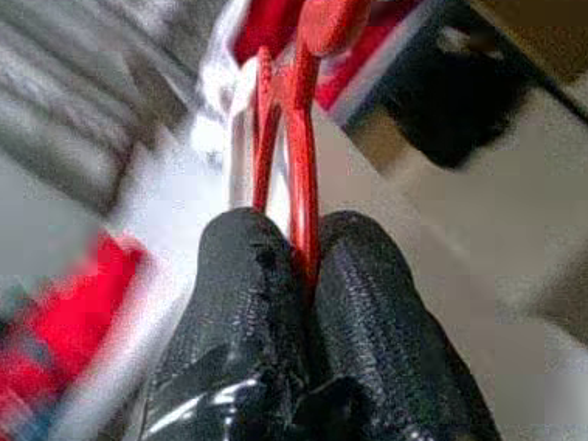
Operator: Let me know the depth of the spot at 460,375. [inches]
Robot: 2.6 inches.
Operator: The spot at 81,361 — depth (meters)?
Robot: 0.660 meters.
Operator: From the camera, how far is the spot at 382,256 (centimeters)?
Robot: 7.7 centimeters.
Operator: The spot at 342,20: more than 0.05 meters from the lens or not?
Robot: Yes.
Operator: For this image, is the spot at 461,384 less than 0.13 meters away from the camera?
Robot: Yes.
